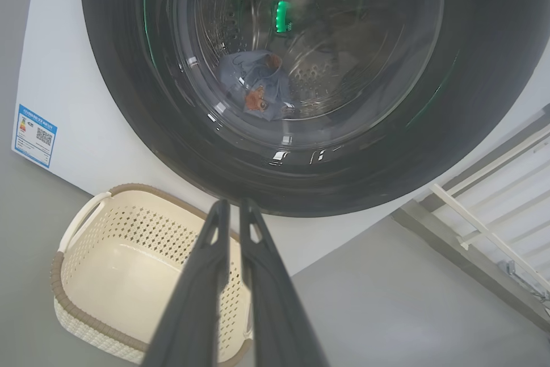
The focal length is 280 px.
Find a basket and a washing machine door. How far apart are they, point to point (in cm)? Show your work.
Basket: at (84, 225), depth ≈ 37.9 cm
Washing machine door: at (117, 100), depth ≈ 36.4 cm
Offset in the image plane ≈ 17.9 cm
Depth offset = 37.9 − 36.4 = 1.5 cm
Total distance = √(offset in the image plane² + depth offset²) = √(17.9² + 1.5²) = 18.0 cm
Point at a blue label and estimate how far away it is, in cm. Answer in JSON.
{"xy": [34, 136], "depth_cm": 46.7}
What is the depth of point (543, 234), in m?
1.515
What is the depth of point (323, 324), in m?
0.701
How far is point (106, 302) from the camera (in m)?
0.456
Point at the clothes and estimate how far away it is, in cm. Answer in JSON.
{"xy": [253, 86], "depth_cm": 45.4}
